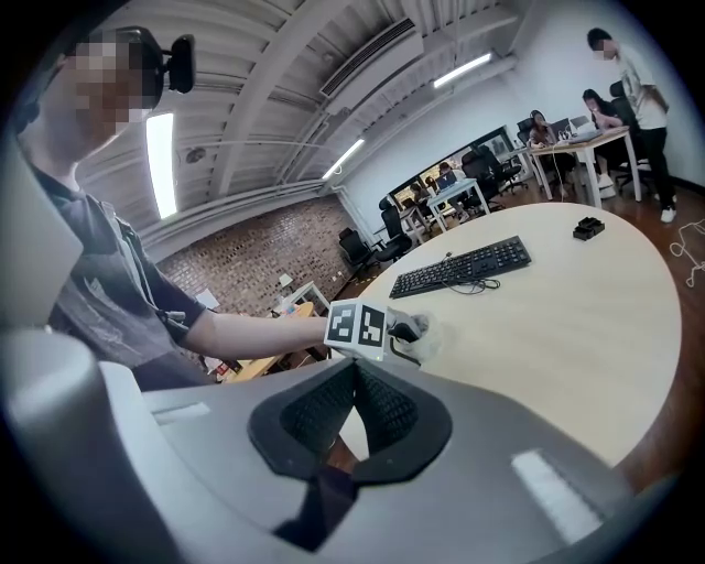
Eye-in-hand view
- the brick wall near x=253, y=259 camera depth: 2.47 m.
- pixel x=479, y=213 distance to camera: 2.62 m.
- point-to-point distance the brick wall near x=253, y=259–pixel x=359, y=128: 3.43 m.
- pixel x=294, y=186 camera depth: 3.05 m.
